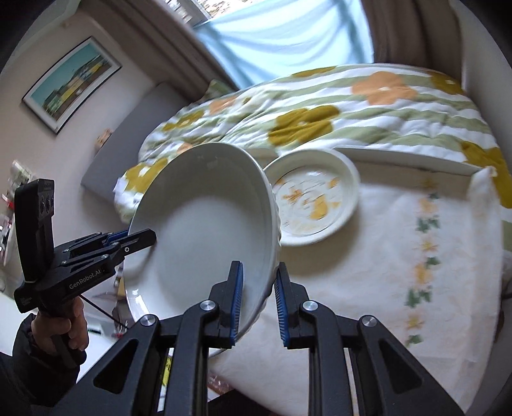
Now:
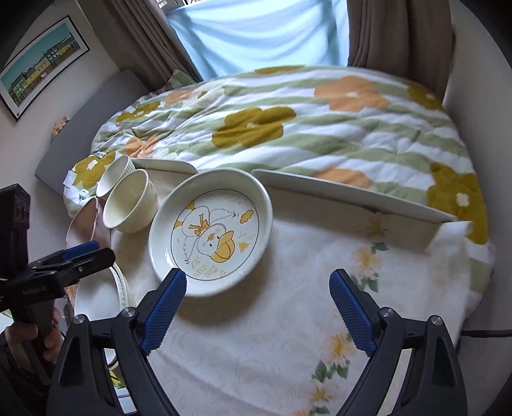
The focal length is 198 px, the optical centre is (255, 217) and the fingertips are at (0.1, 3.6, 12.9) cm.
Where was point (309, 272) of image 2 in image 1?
[389, 218]
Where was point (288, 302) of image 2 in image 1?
[377, 242]
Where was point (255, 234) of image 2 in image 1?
[344, 194]
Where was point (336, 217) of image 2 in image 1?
[399, 177]
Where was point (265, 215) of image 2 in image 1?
[351, 178]
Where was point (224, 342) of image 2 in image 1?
[329, 286]
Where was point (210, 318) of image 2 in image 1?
[314, 268]
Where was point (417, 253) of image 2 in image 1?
[460, 199]
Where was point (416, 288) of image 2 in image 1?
[466, 225]
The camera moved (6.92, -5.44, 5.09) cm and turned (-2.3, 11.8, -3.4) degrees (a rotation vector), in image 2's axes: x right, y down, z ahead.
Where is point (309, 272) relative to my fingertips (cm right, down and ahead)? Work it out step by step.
Same point in image 1: (389, 218)
Lens distortion: large, but it mostly cancels out here
Without the rotation = (389, 218) rotated by (2.3, -11.8, 3.4) degrees = (336, 216)
Shift in y = 216 − 272 = -56 px
Pixels from centre = 216 − 217 = -1 px
Depth = (focal length × move down − pixels from centre × move ahead) ÷ shift = (198 × (-5.44) − (-1) × 5.09) ÷ (-56) = (-1077.12 − (-5.09)) ÷ (-56) = -1072.03 ÷ (-56) = 19.1 cm
Right of the camera ≈ 5.5 cm
Down from the camera ≈ 5.6 cm
Offset = (right, down, depth) − fingertips = (5.5, 5.6, 19.1) − (0.1, 3.6, 12.9) = (5.4, 2.0, 6.2) cm
Between the fingers? no
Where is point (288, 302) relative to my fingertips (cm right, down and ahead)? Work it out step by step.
Same point in image 1: (377, 242)
Lens distortion: large, but it mostly cancels out here
Without the rotation = (377, 242) rotated by (2.3, -11.8, 3.4) degrees = (325, 237)
Shift in y = 237 − 302 = -65 px
Pixels from centre = 237 − 217 = 20 px
Depth = (focal length × move down − pixels from centre × move ahead) ÷ shift = (198 × (-5.44) − 20 × 5.09) ÷ (-65) = (-1077.12 − 101.8) ÷ (-65) = -1178.92 ÷ (-65) = 18.1 cm
Right of the camera ≈ 3.2 cm
Down from the camera ≈ 8.4 cm
Offset = (right, down, depth) − fingertips = (3.2, 8.4, 18.1) − (0.1, 3.6, 12.9) = (3.1, 4.8, 5.2) cm
Between the fingers? no
